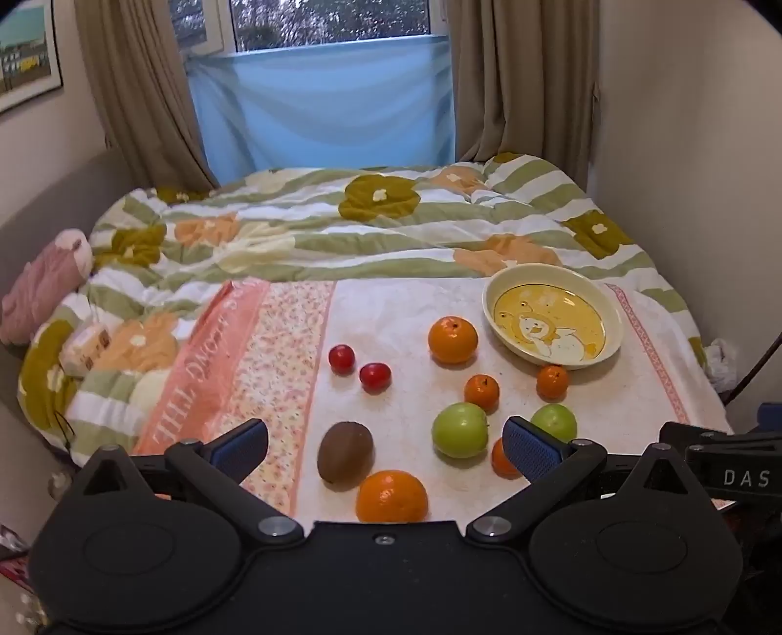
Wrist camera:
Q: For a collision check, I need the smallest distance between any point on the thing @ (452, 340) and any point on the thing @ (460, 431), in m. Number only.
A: 0.083
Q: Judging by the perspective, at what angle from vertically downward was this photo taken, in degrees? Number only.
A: 47
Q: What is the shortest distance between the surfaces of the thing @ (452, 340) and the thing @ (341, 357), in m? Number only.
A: 0.087
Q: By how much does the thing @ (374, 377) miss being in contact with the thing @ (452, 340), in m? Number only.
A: 0.053
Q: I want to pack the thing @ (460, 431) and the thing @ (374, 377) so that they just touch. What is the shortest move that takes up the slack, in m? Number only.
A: 0.083
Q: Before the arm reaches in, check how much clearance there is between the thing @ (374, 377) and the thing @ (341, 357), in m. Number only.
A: 0.021
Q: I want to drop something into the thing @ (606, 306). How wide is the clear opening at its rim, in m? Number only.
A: 0.189
